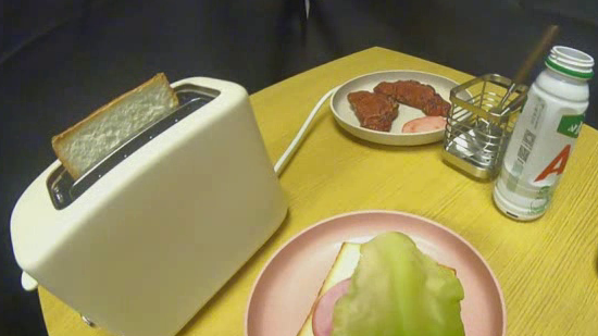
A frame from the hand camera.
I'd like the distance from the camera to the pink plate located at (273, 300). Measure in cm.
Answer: 28 cm
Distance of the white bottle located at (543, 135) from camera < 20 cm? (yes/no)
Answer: no
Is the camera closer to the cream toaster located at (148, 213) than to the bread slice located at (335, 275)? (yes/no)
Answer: yes
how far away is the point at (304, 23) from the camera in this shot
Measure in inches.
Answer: 39 in
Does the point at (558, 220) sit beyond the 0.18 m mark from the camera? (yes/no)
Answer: yes
